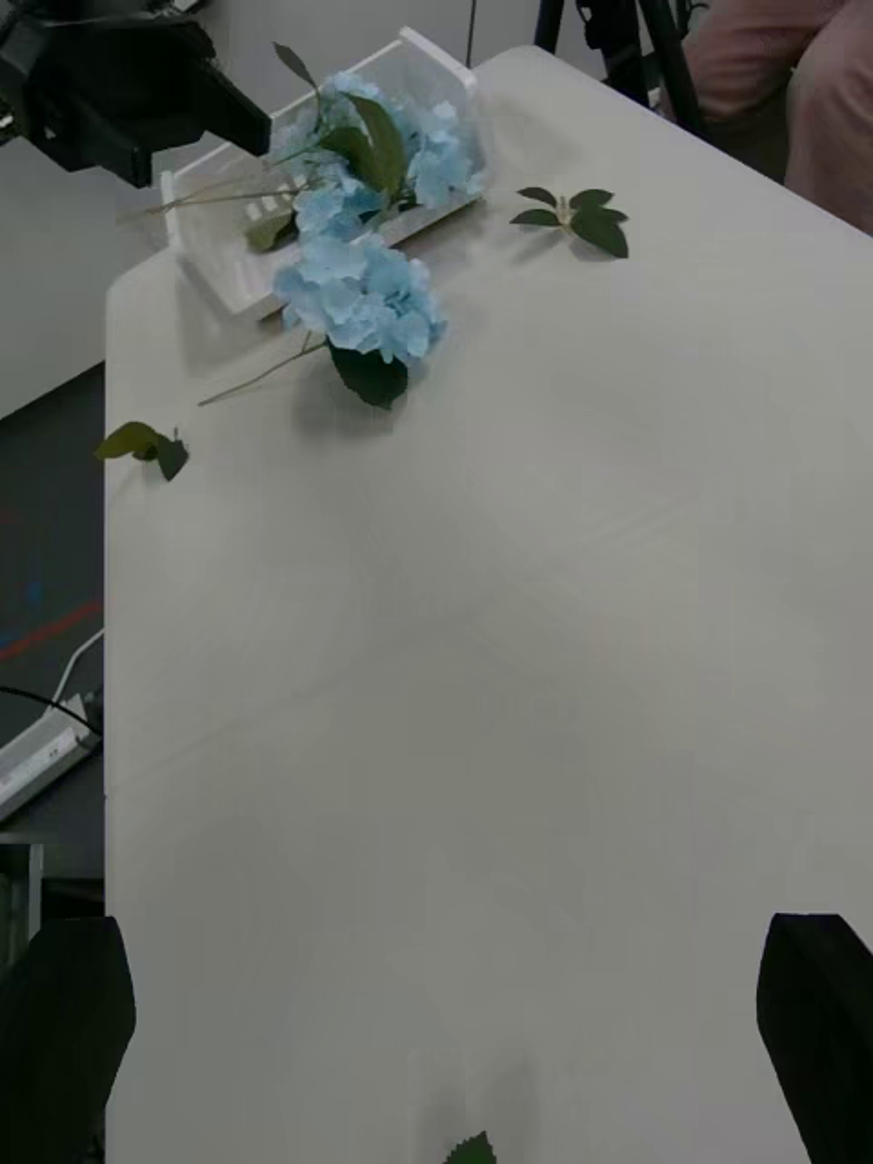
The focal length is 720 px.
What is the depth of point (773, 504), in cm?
46.7
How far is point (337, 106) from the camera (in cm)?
80.8
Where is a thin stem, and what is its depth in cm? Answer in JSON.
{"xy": [304, 350], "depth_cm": 78.3}
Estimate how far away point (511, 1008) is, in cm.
36.2
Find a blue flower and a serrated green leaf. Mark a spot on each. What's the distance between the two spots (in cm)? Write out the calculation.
Blue flower: at (371, 293), depth ≈ 66.2 cm
Serrated green leaf: at (371, 377), depth ≈ 66.6 cm
Difference in the image plane ≈ 7.7 cm
Depth difference = 66.6 - 66.2 = 0.4 cm
Straight-line distance = √(difference in the image plane² + depth difference²) = √(7.7² + 0.4²) = 7.7 cm
